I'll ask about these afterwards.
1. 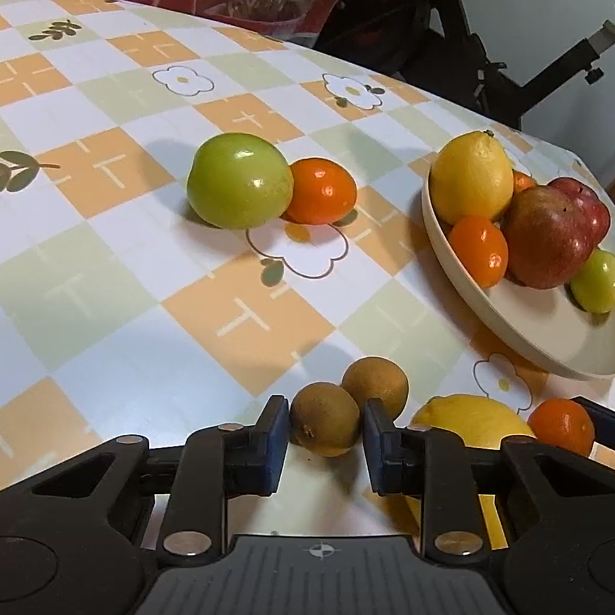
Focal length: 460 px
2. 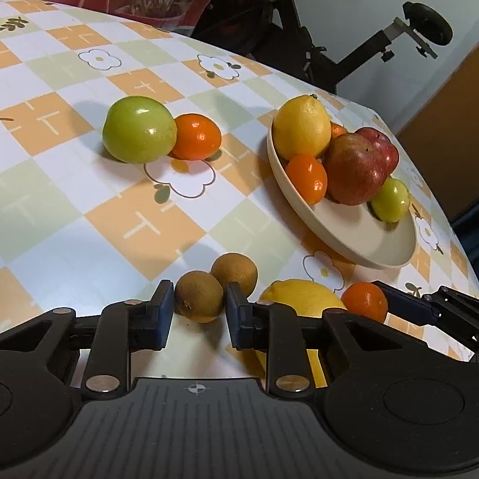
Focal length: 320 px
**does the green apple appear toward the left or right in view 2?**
right

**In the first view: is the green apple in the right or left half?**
right

